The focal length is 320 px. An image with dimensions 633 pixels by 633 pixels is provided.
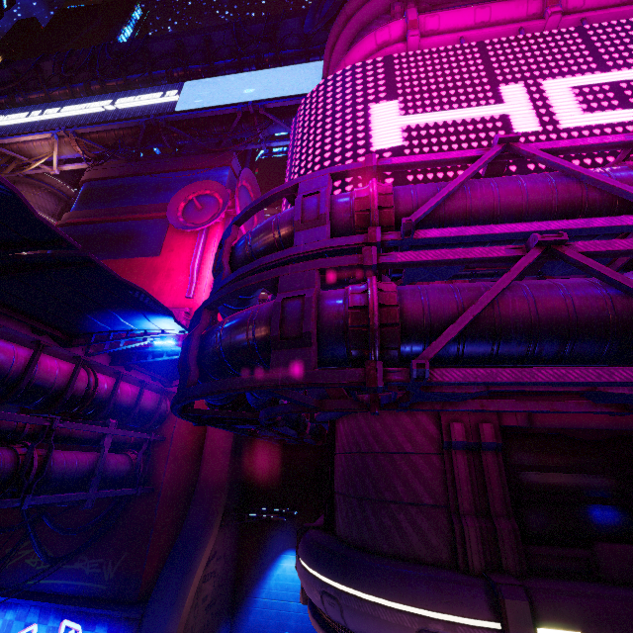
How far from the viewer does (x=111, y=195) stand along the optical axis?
24844 millimetres

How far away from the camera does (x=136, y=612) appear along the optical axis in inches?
475

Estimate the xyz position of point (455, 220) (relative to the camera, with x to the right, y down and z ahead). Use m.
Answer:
(2.67, -1.85, 6.07)

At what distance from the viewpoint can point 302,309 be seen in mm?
5047

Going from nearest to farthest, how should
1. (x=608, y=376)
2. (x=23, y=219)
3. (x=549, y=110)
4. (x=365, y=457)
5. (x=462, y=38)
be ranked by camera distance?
(x=608, y=376)
(x=23, y=219)
(x=365, y=457)
(x=549, y=110)
(x=462, y=38)

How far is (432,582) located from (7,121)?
140 ft

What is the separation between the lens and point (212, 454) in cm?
1631

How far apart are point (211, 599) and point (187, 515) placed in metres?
3.95

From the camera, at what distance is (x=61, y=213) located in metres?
34.8

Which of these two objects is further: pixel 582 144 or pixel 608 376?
pixel 582 144

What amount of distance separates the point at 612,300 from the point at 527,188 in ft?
8.53

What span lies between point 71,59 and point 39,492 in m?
35.2

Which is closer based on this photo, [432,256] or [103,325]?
[432,256]

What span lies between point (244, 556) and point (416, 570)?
1607 centimetres

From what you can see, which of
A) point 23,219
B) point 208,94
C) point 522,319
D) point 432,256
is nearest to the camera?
point 522,319

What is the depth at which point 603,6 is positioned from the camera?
11.8 metres

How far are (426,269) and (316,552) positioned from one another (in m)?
6.84

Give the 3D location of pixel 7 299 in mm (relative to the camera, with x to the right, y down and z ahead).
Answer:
(-7980, -447, 8172)

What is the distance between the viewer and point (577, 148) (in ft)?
19.7

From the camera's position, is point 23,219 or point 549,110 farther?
point 549,110

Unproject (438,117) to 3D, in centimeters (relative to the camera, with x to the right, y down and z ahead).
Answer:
(345, -563, 894)

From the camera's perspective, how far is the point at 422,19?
498 inches

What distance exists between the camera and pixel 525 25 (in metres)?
12.0
